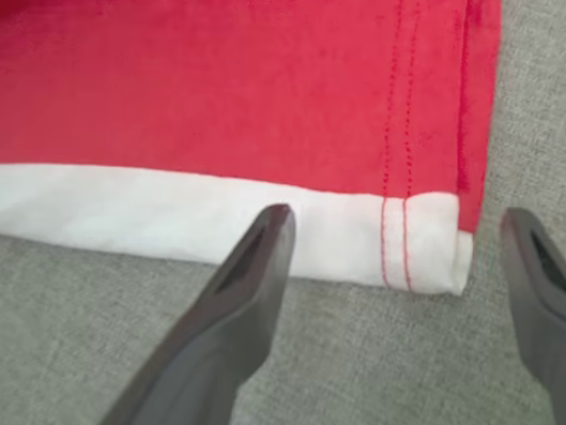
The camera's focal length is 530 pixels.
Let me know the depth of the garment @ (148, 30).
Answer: 14.7 centimeters
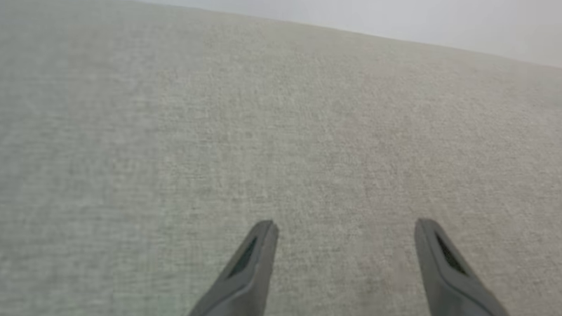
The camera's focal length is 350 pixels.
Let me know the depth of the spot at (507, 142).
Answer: 19.3 centimeters
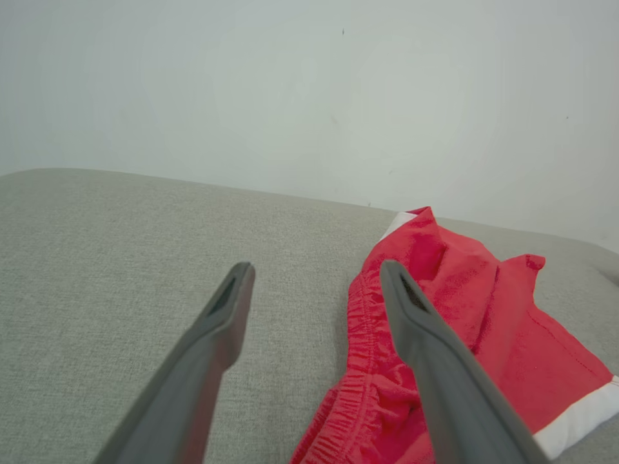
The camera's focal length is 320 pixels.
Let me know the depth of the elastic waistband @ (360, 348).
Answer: 20.5 centimeters
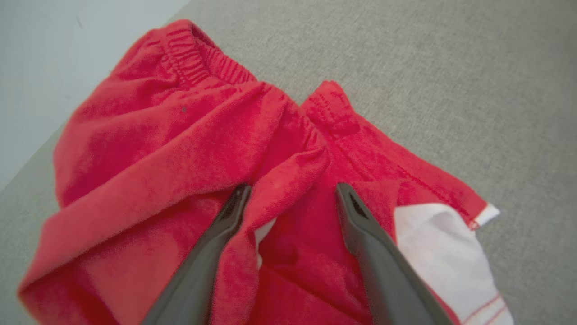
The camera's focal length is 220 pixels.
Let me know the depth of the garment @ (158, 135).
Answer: 9.6 centimeters
